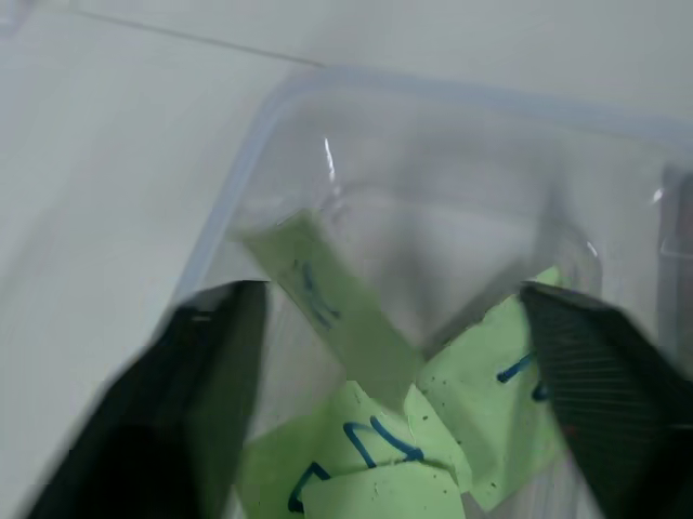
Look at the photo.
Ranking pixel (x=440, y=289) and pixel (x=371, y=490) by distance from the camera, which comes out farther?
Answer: Pixel (x=440, y=289)
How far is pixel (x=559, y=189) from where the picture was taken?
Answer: 0.179 metres
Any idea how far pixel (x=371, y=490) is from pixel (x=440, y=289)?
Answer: 0.077 metres
